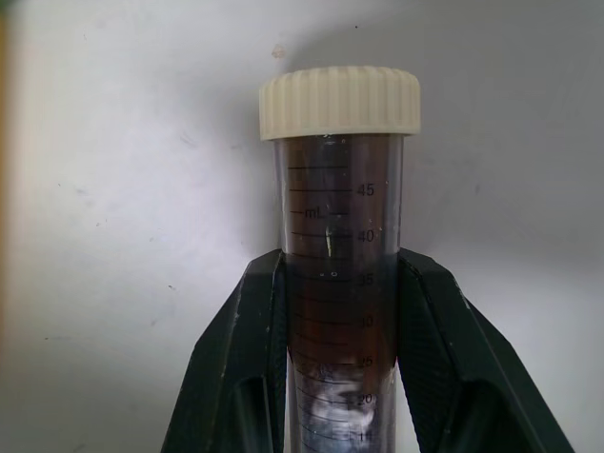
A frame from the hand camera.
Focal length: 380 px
Q1. Measure the straight-line distance from the pale cap seen at (340, 104) to pixel (238, 238). Answer in a sentence.
A1. Measured point to point, the pale cap seen at (340, 104) and pixel (238, 238) are 5.0 cm apart.

Q2. At what distance from the camera does pixel (150, 126) appear? Answer in a sentence.
A2. The depth at pixel (150, 126) is 9.7 cm.

Q3. If I'm looking through this camera, how far away is pixel (80, 340)? Answer in a sentence.
A3. The distance from the camera to pixel (80, 340) is 10.9 cm.

Q4. Of the pale cap seen at (340, 104) and pixel (238, 238), which sits deeper in the scene? Answer in a sentence.
A4. When the pale cap seen at (340, 104) and pixel (238, 238) are compared by camera distance, the farther is pixel (238, 238).

